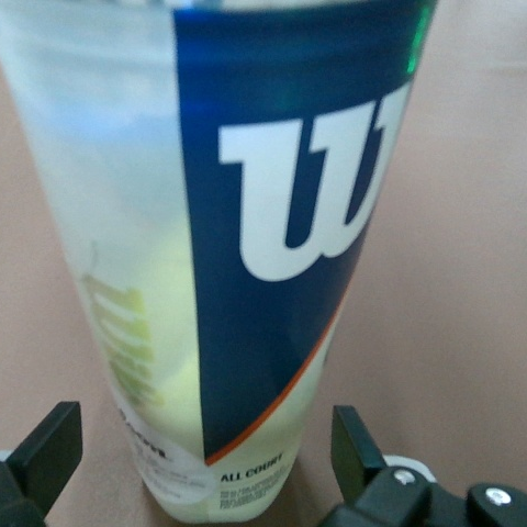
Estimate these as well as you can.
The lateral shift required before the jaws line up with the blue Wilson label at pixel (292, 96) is 2 cm right.
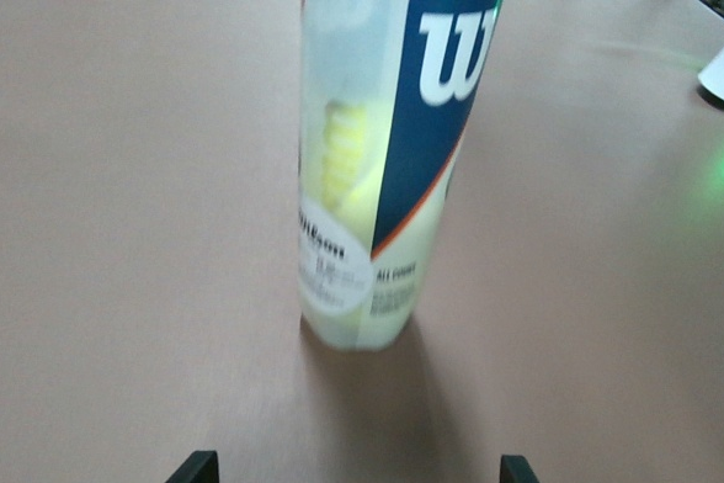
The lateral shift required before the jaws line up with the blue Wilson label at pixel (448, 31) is 3 cm right.
